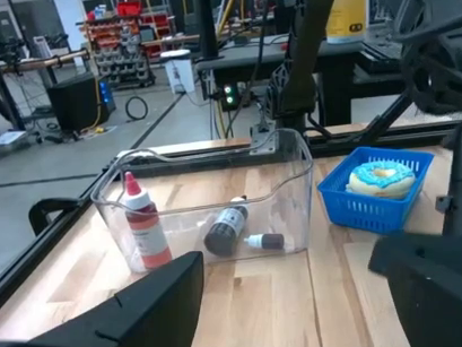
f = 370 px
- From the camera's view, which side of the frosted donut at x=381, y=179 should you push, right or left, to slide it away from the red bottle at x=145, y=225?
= left
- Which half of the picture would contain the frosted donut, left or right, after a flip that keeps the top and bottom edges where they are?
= left
